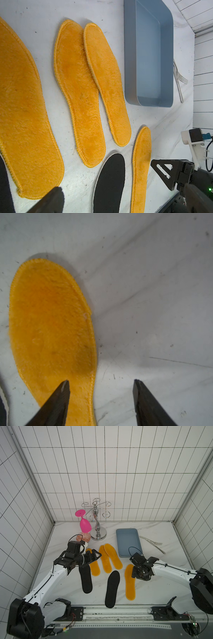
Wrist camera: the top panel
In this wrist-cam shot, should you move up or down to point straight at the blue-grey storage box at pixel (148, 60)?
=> Up.
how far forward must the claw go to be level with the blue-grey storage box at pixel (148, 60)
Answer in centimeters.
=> 35.3 centimetres.
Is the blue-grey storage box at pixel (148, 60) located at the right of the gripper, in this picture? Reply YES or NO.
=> YES.
